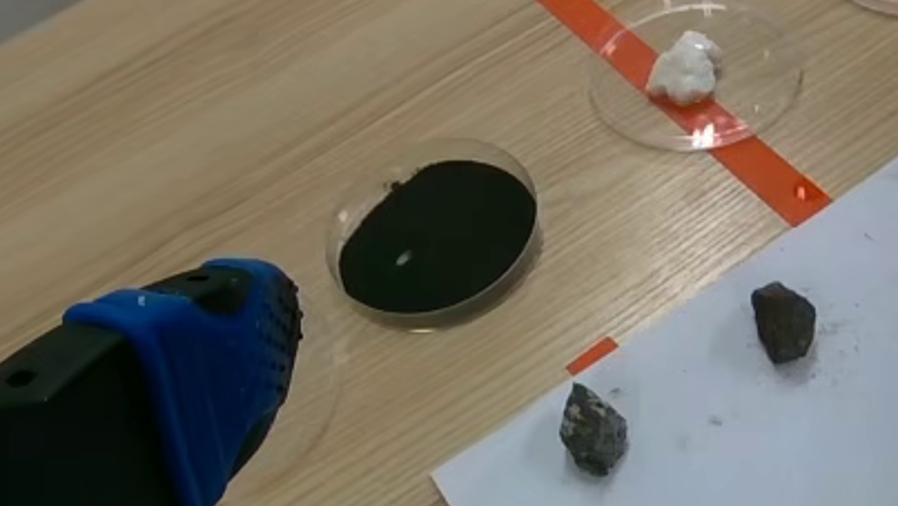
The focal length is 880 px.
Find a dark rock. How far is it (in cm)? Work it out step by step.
Location: (783, 313)
Edge pixels: (778, 284), (793, 358)
Size in the image = sqrt((793 - 778)^2 + (358 - 284)^2) = 76 px
Real size ≈ 2.5 cm
Distance from the camera = focal length * real size / size in the image = 880 * 2.5 / 76 = 28.9 cm
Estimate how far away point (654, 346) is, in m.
0.314
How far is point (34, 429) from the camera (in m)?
0.073
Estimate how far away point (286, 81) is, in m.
0.430
